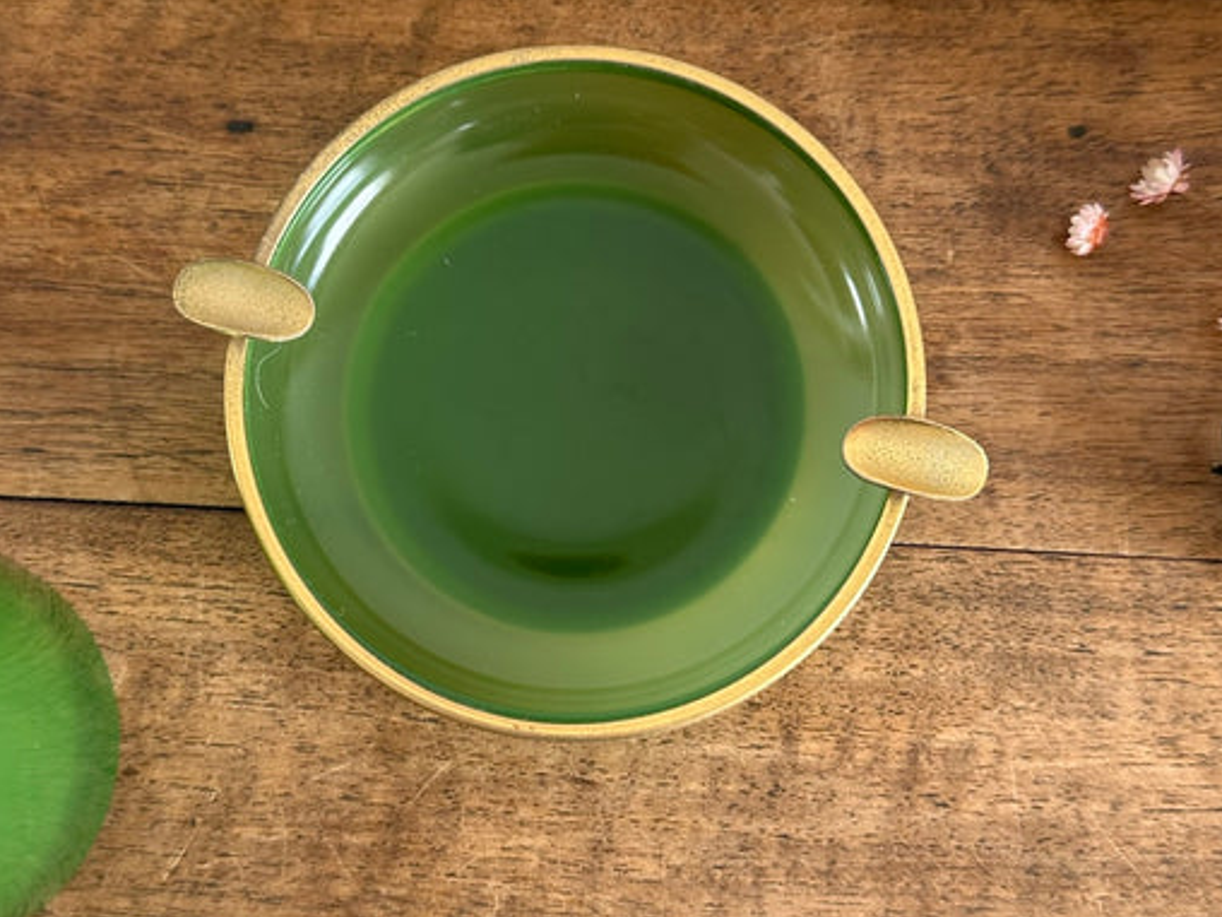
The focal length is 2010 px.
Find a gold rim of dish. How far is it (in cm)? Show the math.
Location: (578, 723)
Edge pixels: (530, 732), (631, 54)
Size in pixels = √((631 − 530)² + (732 − 54)²) = 685 px
Real size ≈ 10.6 cm
Distance from the camera = focal length × real size / size in pixels = 2010 × 10.6 / 685 = 31.1 cm
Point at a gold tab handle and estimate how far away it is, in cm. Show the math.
Location: (244, 299)
Edge pixels: (174, 285), (313, 316)
Size in pixels = √((313 − 174)² + (316 − 285)²) = 142 px
Real size ≈ 2.2 cm
Distance from the camera = focal length × real size / size in pixels = 2010 × 2.2 / 142 = 31.1 cm
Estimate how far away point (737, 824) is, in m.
0.341
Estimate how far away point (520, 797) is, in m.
0.342
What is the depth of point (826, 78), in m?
0.357
